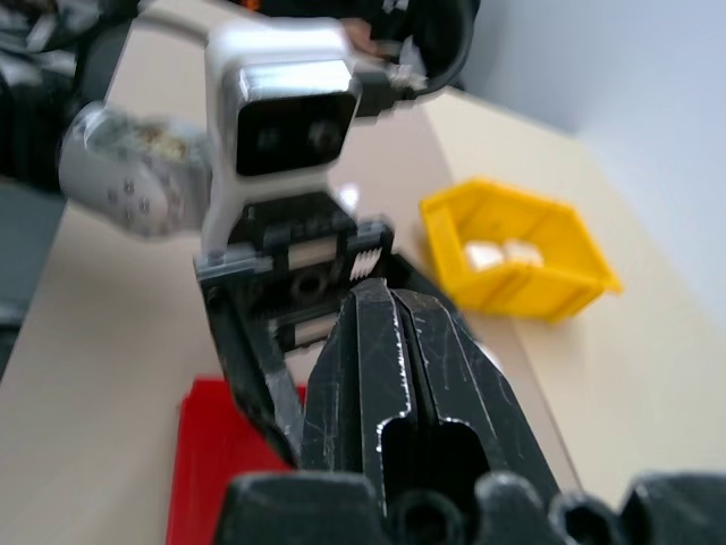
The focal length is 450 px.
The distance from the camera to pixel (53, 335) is 25.9 cm.
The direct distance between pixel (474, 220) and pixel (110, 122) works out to 34.7 cm.
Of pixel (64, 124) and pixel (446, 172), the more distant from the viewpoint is pixel (446, 172).
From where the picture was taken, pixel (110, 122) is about 23.6 cm away.
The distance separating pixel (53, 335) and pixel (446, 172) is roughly 45.3 cm.
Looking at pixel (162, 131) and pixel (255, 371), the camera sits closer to pixel (255, 371).
